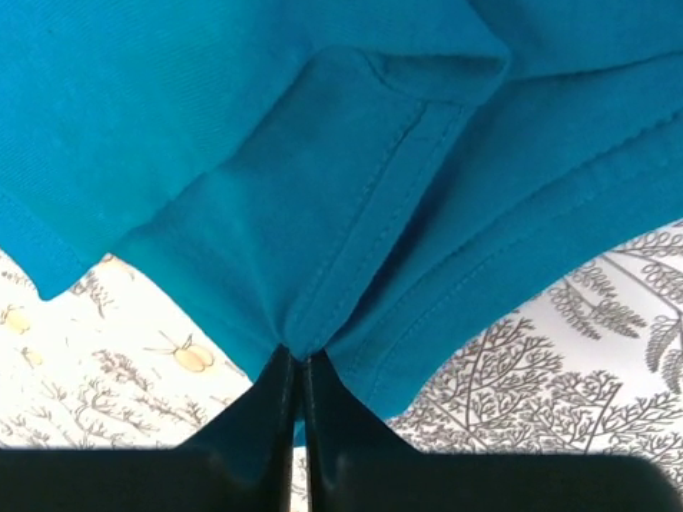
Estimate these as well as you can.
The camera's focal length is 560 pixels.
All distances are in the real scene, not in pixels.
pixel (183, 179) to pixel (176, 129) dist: 13 mm
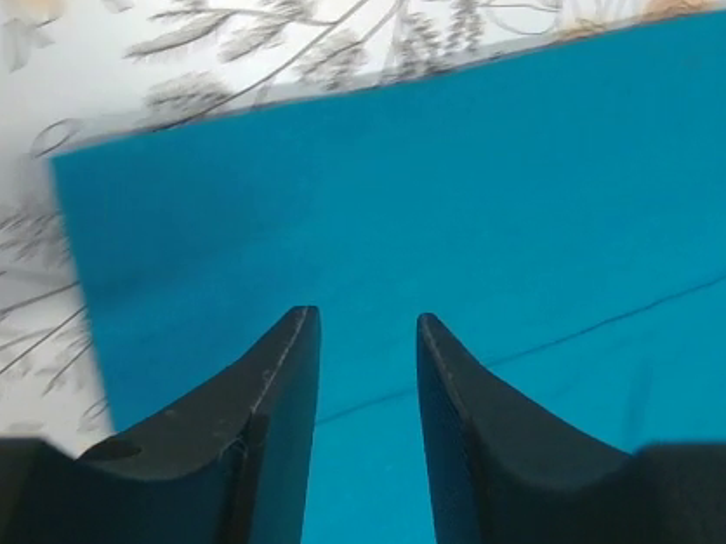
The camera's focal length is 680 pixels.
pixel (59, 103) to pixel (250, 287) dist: 69 mm
